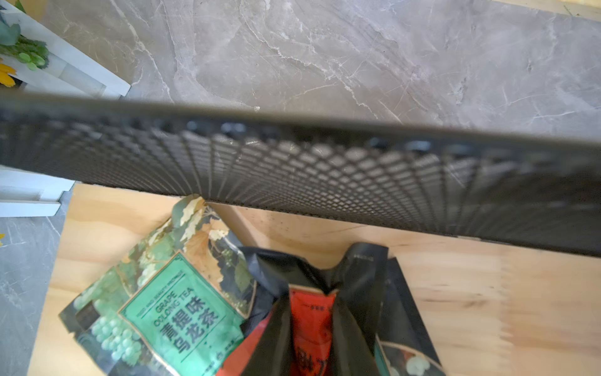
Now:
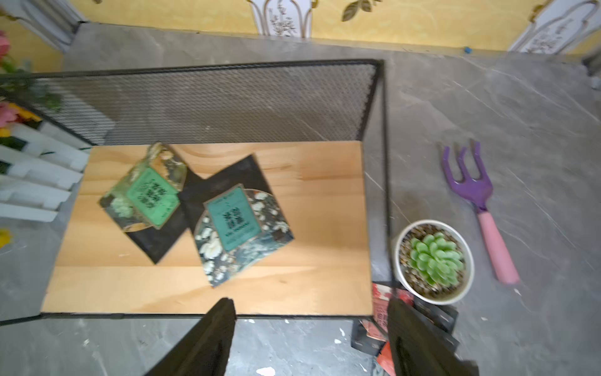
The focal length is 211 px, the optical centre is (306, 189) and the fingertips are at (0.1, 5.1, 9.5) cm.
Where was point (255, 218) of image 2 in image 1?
out of view
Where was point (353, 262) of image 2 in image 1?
out of view
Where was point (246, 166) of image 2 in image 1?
[384, 286]
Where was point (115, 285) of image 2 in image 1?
out of view
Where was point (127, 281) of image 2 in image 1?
out of view
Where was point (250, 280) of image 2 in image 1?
out of view
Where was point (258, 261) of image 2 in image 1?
out of view
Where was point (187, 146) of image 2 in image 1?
[253, 210]
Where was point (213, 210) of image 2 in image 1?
out of view
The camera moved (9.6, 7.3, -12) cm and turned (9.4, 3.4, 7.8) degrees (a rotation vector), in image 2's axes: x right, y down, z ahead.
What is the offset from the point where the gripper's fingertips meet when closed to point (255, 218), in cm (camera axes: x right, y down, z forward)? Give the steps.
Same point in image 1: out of view, so can't triangulate
Depth: about 19.5 cm
Right of the camera: about -4.8 cm
Down from the camera: about 2.5 cm
From the fingertips = (right, down, depth) - fingertips = (-4.8, 2.5, 19.5) - (0.1, 5.1, 9.5) = (-4.9, -2.6, 10.0) cm
If I closed now, would that point be between the fingertips? no
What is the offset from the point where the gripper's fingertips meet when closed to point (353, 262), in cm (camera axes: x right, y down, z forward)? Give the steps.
Same point in image 1: out of view, so can't triangulate
Depth: about 18.6 cm
Right of the camera: about 4.1 cm
Down from the camera: about 6.0 cm
From the fingertips = (right, down, depth) - fingertips = (4.1, 6.0, 18.6) - (0.1, 5.1, 9.5) = (4.0, 0.9, 9.1) cm
If I closed now, would that point be between the fingertips? no
